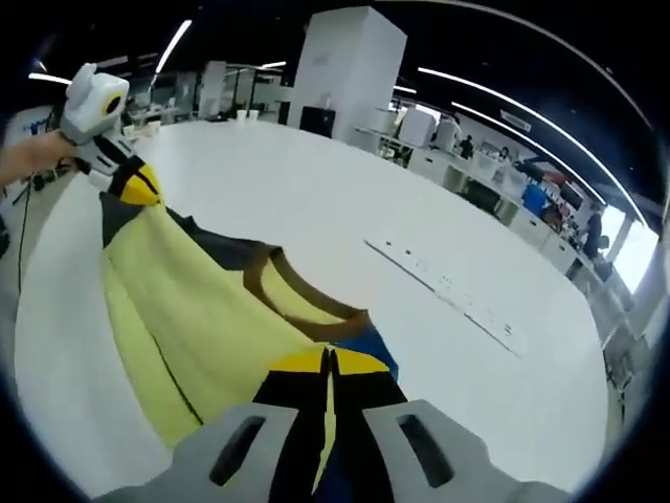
### the camera and the pale strip at <445, 288> more than 60 cm apart?
no

### how far past the shirt at <199, 314> is the point at <380, 141>, depth-wise
Measure in centimeters.
293.4

### Does the point at <343, 176> sit beyond the 40 cm mark from the camera?
yes

### Range to the brown collar at <304, 304>, in centimeters?
20.5

### The point at <507, 324> or the point at <260, 79>, farther from camera?
point at <260, 79>

